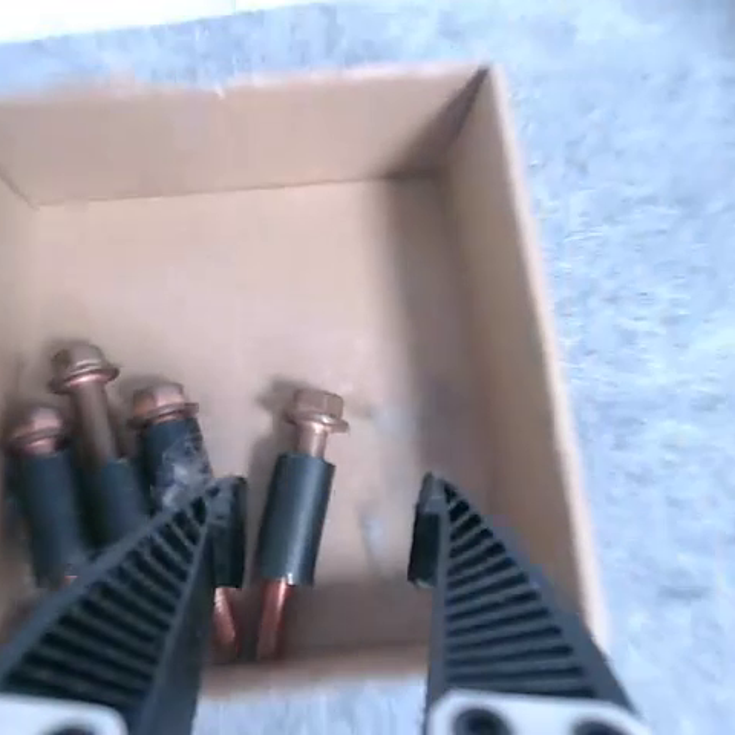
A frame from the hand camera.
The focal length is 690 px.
Between the dark metal sleeve near (293, 521) and the cardboard box, the one that comes first in depth is the dark metal sleeve.
The width of the dark metal sleeve near (293, 521) is 1.7cm.
